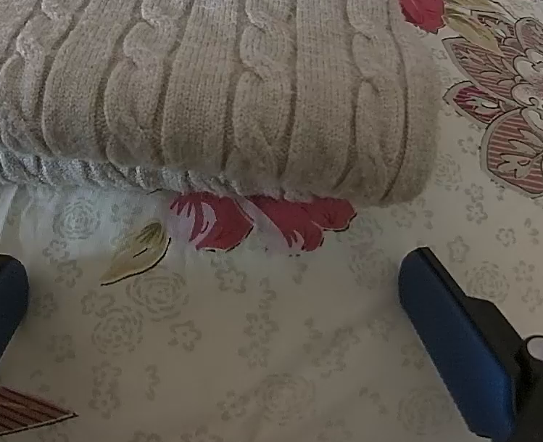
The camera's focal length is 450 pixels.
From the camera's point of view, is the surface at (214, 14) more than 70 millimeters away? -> Yes
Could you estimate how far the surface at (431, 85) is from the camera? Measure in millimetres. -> About 96 millimeters
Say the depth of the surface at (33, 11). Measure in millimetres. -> About 93 millimeters
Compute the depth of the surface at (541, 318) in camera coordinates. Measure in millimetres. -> About 112 millimeters
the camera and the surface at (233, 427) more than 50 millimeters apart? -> Yes
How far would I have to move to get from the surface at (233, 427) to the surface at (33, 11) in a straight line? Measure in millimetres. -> About 114 millimeters
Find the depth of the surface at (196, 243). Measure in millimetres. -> About 115 millimeters
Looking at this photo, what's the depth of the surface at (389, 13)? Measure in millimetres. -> About 106 millimeters
